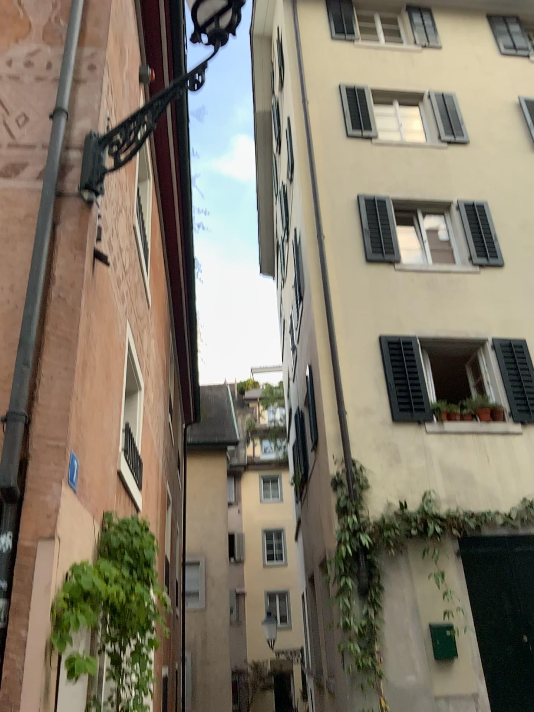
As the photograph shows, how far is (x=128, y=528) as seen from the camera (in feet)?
12.5

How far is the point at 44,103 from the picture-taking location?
3654mm

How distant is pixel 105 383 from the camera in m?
3.94

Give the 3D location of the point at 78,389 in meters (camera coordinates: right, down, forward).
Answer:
(-0.95, 0.18, 2.99)

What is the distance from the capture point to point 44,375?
9.06 feet

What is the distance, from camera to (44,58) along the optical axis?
3801 mm

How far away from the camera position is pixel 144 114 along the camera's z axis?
327cm

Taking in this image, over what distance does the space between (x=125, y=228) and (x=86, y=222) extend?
0.82 m

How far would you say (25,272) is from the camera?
3.09 m

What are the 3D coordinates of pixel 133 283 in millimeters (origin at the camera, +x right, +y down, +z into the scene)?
(-973, -509, 4320)

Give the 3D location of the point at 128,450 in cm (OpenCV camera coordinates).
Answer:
(-95, 66, 407)

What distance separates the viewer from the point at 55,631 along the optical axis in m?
2.74

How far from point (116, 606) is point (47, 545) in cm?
97

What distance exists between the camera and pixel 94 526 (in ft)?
11.6

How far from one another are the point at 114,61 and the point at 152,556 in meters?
3.28
